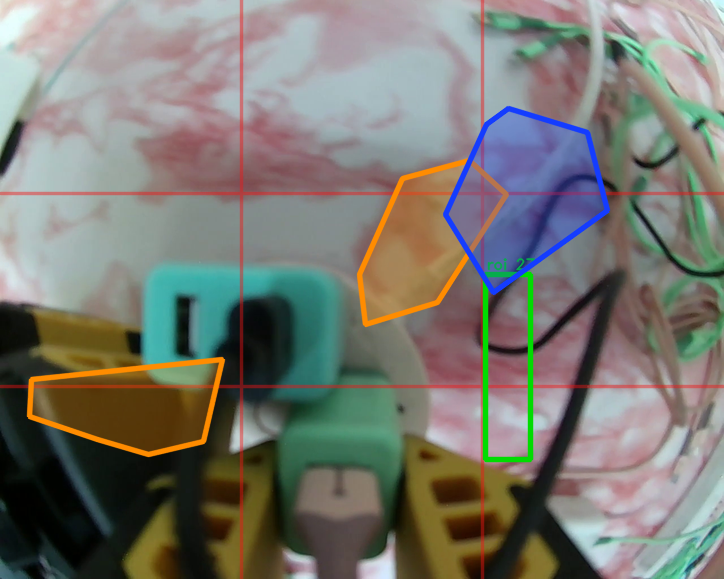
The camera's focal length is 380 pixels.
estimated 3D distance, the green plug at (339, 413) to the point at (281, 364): 1.9 centimeters
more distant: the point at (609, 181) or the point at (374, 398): the point at (609, 181)
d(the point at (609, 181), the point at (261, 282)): 15.7 centimeters
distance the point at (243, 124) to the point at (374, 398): 11.6 centimeters
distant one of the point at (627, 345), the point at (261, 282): the point at (627, 345)
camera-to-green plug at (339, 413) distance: 7.6 centimeters
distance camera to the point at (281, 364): 6.7 centimeters
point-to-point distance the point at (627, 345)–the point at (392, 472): 14.4 centimeters
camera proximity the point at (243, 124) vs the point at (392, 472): the point at (392, 472)
